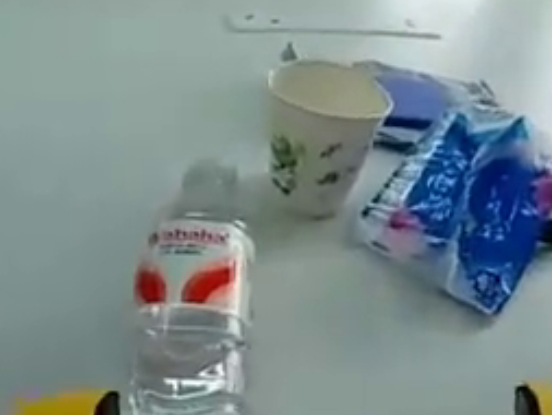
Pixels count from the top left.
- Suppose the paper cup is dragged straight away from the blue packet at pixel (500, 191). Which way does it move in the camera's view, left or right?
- Left
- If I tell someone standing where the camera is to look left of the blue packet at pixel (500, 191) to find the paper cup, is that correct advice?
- Yes
